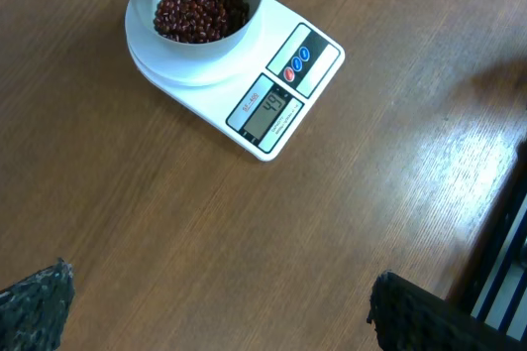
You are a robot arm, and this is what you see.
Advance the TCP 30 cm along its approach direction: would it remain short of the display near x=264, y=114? no
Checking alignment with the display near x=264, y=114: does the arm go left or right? right
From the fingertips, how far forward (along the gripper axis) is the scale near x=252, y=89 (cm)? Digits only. 26.4
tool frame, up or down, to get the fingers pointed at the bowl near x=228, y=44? up
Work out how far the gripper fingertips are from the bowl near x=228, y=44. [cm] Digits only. 24.0
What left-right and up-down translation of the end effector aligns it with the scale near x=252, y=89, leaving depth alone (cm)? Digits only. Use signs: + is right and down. +2.5, -0.3
